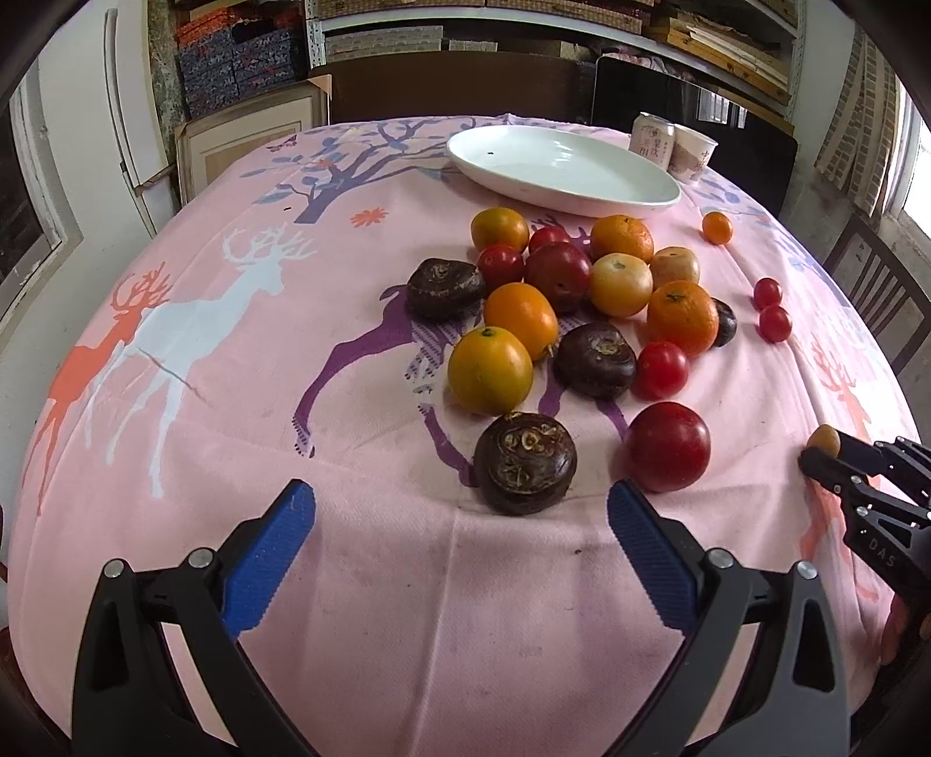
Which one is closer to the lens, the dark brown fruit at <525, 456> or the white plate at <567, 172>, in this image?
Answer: the dark brown fruit
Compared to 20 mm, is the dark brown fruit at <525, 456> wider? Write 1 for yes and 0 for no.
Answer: 1
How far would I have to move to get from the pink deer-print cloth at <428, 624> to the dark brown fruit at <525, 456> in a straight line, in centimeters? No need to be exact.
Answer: 7 cm
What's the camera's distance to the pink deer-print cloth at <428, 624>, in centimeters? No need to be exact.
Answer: 11 cm
